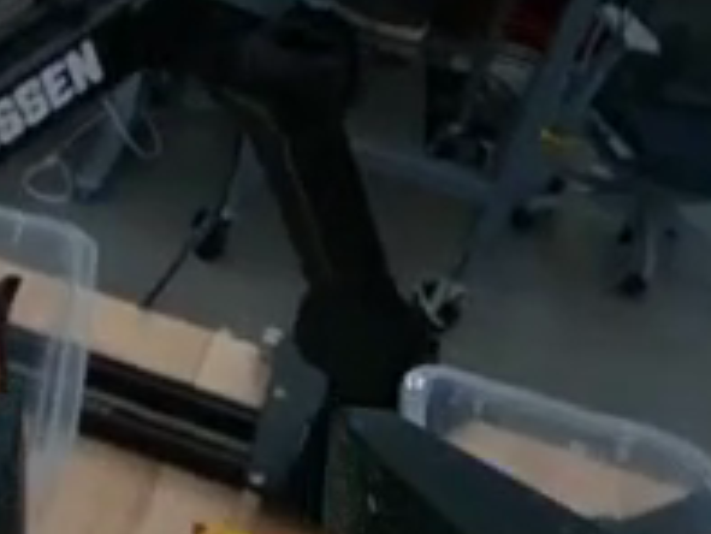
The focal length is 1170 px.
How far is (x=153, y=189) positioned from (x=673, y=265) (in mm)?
1575

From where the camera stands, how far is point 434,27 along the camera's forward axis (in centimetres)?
340.7

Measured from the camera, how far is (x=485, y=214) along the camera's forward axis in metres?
3.196

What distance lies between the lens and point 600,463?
2.502 ft

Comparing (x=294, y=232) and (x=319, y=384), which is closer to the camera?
(x=294, y=232)

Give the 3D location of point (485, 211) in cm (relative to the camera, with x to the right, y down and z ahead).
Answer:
(31.9, -14.7, 320.3)

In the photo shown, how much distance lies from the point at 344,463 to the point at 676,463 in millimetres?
662

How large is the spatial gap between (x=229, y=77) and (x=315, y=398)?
0.328m

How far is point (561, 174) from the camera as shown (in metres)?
3.650

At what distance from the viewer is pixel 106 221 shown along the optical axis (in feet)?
9.338

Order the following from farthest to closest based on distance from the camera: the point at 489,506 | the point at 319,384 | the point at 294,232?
the point at 319,384 → the point at 294,232 → the point at 489,506

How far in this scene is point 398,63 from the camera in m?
3.596

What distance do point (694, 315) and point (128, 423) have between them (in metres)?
2.832

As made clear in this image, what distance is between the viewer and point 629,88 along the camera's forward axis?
11.995 feet

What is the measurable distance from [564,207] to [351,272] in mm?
3236

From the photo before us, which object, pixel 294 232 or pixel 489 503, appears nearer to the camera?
pixel 489 503

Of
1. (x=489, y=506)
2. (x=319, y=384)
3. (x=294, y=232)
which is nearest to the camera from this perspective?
(x=489, y=506)

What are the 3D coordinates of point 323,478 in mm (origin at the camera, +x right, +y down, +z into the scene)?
(-24, 138, 780)

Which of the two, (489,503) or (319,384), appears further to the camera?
(319,384)

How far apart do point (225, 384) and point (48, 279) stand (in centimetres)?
20.9

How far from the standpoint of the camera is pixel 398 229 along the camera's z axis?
3.294 m

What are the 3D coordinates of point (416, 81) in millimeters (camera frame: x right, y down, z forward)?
(165, -553, 3602)

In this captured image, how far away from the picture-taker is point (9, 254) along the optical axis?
71.5 centimetres
